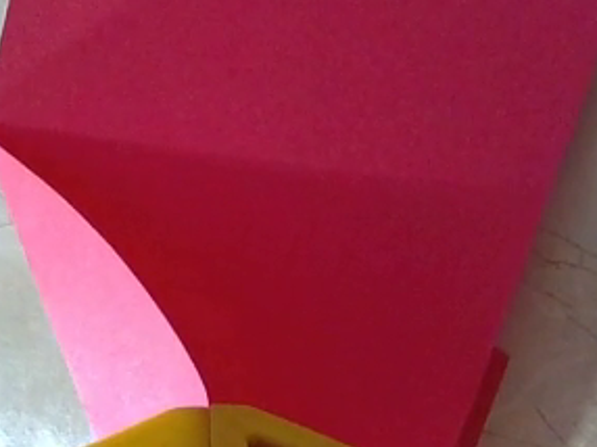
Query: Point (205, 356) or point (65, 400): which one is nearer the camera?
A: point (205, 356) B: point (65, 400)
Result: A
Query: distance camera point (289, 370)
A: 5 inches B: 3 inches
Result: A
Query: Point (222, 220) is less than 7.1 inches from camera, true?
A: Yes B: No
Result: A
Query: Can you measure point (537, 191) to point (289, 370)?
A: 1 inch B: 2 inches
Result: B
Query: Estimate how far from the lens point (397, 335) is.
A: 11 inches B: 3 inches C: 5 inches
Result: C
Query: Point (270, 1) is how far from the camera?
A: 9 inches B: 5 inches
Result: B
